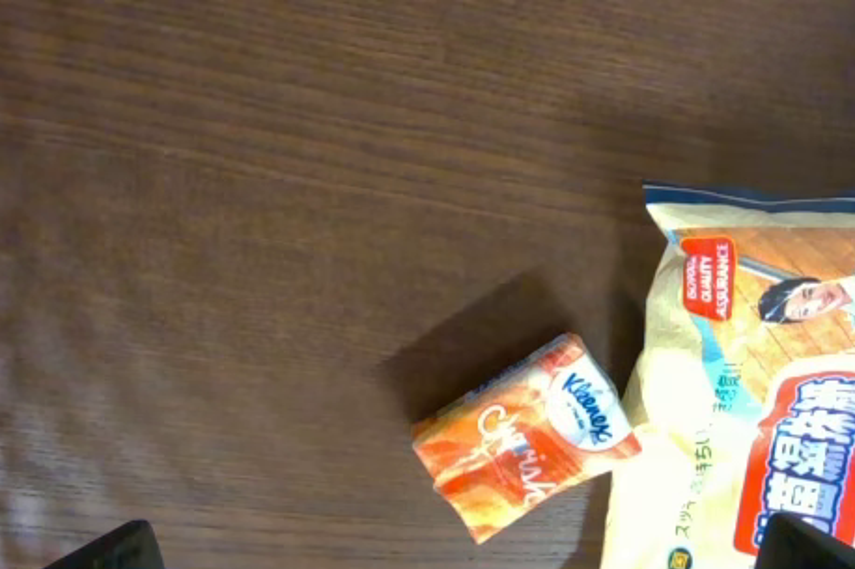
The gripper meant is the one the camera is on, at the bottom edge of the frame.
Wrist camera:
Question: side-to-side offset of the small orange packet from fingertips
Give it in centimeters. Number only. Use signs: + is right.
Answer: +2.7

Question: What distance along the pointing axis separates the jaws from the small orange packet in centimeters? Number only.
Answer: 11.7

